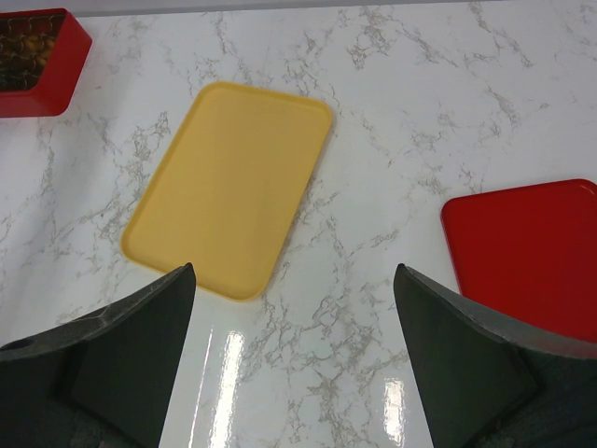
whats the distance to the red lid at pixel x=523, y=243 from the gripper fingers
roughly 37.9 cm
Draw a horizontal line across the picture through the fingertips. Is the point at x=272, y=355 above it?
no
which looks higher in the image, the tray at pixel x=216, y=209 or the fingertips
the tray at pixel x=216, y=209
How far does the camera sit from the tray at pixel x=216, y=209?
roughly 50.0 cm
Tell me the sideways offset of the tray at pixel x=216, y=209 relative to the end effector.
left by 10.6 cm
